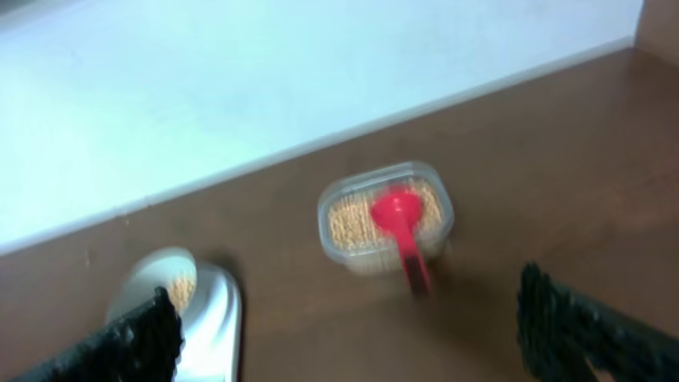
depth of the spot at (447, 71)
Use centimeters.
60.3

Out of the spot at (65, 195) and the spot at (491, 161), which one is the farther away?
spot at (65, 195)

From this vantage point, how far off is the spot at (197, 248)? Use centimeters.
56.8

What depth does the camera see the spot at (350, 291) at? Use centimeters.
43.3

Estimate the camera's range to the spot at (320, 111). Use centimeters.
62.5

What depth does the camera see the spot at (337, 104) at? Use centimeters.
61.9

